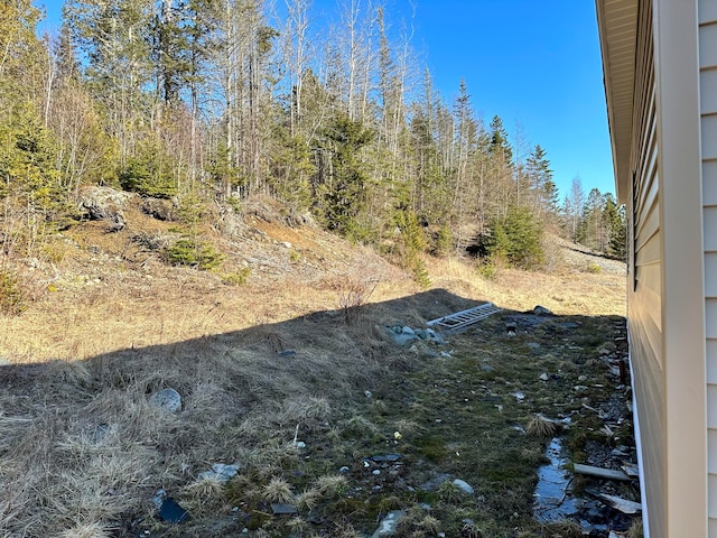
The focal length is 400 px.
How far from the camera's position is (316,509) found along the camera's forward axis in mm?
2410

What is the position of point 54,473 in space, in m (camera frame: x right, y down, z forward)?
(-1.83, 1.23, 2.43)

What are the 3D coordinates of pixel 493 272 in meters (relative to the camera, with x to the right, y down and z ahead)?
(4.80, 0.14, 14.37)

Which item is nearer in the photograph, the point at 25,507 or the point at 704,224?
the point at 704,224

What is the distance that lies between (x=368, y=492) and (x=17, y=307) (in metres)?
4.93

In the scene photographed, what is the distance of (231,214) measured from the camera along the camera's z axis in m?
10.5

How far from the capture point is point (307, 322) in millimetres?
6340

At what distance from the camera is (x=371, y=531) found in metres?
2.21

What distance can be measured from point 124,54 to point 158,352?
14289 mm

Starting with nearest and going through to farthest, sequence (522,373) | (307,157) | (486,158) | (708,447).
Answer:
(708,447) → (522,373) → (307,157) → (486,158)

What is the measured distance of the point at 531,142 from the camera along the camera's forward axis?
94.2 ft

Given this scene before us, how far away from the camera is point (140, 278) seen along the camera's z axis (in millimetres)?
7129

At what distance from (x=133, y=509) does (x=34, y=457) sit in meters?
0.78

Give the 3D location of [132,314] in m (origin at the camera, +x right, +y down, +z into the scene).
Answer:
(-3.10, 0.62, 5.54)

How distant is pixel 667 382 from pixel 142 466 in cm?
291

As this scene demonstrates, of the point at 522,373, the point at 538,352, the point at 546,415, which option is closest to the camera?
the point at 546,415

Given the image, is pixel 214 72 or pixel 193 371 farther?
pixel 214 72

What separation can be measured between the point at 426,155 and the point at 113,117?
49.2 ft

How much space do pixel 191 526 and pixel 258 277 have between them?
6.44 meters

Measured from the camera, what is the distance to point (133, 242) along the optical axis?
8.28 m

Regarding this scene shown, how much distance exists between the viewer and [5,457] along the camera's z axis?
2516mm

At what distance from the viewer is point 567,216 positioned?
38.2 meters

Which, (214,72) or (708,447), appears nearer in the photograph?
(708,447)
